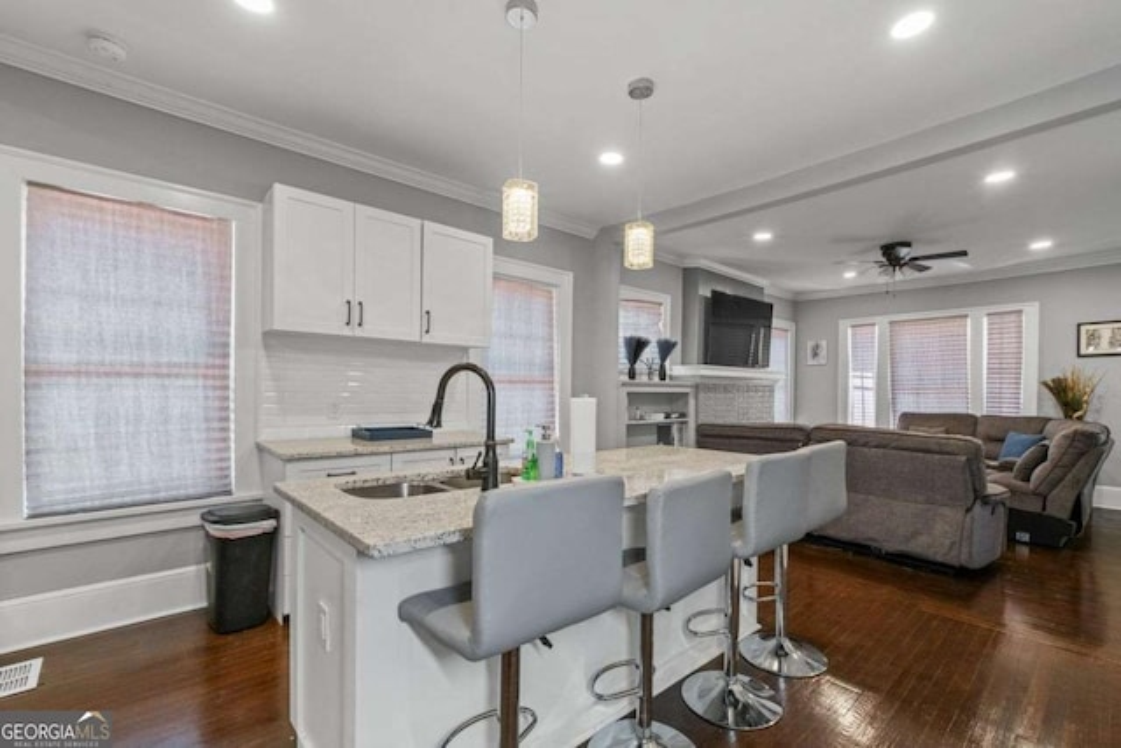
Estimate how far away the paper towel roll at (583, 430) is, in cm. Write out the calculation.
Edges: (583, 395), (582, 474)
Actual size ≈ 33.2 cm
Size in pixels = √((583 - 582)² + (474 - 395)²) = 79 px
Focal length ≈ 520 px
Depth = focal length · actual size / size in pixels = 520 · 33.2 / 79 = 218.5 cm
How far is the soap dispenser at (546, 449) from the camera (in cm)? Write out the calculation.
Edges: (544, 425), (549, 479)
Actual size ≈ 20.2 cm
Size in pixels = √((549 - 544)² + (479 - 425)²) = 54 px
Depth = focal length · actual size / size in pixels = 520 · 20.2 / 54 = 194.5 cm
